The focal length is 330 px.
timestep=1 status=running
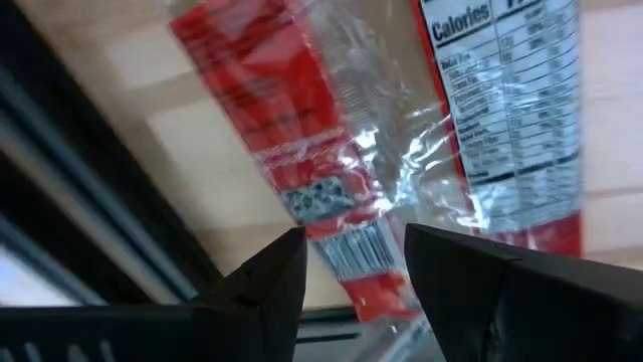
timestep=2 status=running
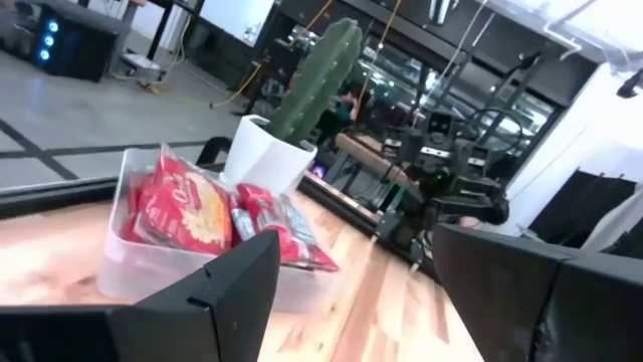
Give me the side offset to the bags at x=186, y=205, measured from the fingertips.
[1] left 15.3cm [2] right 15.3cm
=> 1
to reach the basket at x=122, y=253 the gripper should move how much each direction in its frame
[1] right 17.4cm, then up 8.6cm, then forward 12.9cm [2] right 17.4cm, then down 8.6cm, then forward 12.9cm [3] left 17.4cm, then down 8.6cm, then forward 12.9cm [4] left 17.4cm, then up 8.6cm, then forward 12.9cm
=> 3
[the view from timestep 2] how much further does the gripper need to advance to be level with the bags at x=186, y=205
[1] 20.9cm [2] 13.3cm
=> 1
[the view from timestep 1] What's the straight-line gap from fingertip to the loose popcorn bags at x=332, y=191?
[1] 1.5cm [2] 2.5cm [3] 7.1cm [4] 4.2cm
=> 3
